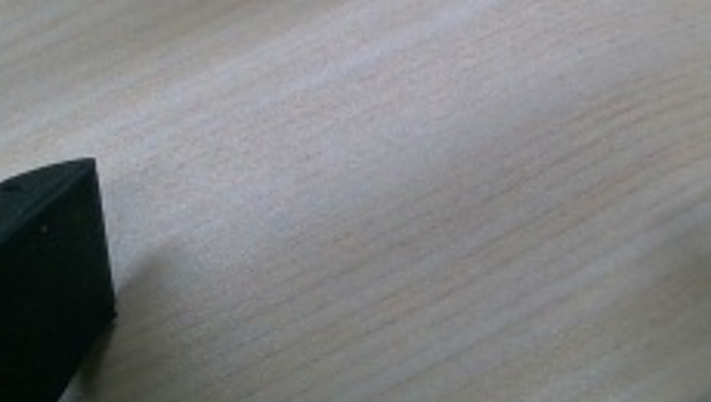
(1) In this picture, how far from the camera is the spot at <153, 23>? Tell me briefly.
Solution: The spot at <153, 23> appears at a camera distance of 15.7 centimetres.
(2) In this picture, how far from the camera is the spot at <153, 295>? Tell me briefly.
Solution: The spot at <153, 295> appears at a camera distance of 12.2 centimetres.
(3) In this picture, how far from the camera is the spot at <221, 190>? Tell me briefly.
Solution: The spot at <221, 190> appears at a camera distance of 14.1 centimetres.
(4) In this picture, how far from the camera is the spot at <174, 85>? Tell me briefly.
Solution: The spot at <174, 85> appears at a camera distance of 15.1 centimetres.
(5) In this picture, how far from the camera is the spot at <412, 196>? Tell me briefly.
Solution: The spot at <412, 196> appears at a camera distance of 14.0 centimetres.
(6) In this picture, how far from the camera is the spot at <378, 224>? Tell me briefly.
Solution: The spot at <378, 224> appears at a camera distance of 13.8 centimetres.
